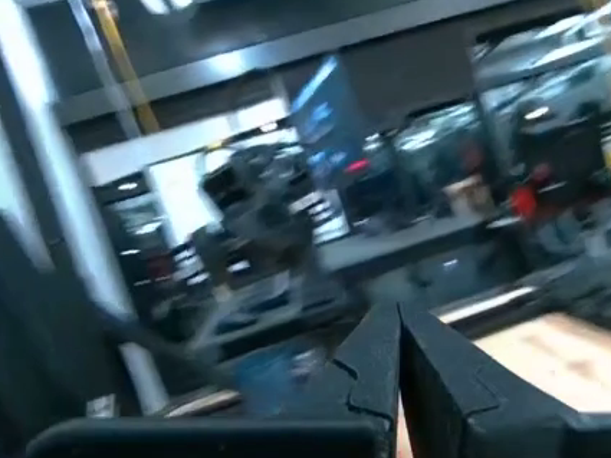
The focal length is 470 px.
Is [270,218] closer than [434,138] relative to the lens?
Yes

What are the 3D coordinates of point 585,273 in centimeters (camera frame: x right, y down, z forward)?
(205.1, 32.4, 318.6)

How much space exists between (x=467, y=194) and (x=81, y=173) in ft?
8.734

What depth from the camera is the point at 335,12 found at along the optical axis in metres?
3.364

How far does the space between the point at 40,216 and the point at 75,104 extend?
3.004 meters

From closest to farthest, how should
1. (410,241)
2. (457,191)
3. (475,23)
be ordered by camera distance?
(410,241) < (457,191) < (475,23)

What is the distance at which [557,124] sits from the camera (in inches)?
85.37

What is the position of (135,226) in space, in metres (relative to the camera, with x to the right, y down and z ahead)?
(-1.193, -0.018, 3.468)

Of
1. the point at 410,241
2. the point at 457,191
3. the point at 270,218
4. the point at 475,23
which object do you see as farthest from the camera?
the point at 475,23

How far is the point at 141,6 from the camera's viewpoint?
3378 mm

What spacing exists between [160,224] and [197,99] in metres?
0.928

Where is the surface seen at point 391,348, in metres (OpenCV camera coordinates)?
(0.015, 0.020, 0.077)

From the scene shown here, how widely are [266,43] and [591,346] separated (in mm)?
3227

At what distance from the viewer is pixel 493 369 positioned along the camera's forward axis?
6.7cm

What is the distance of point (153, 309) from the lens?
3476mm

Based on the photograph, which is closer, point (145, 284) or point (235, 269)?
point (235, 269)

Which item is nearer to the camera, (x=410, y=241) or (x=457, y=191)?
(x=410, y=241)

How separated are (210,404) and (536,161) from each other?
6.563ft

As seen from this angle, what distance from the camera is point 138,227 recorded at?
3467 mm

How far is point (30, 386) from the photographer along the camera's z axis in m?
0.792

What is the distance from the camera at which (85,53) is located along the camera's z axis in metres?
3.376

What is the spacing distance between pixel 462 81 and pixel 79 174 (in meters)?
2.820

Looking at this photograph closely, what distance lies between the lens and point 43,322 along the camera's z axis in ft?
2.694
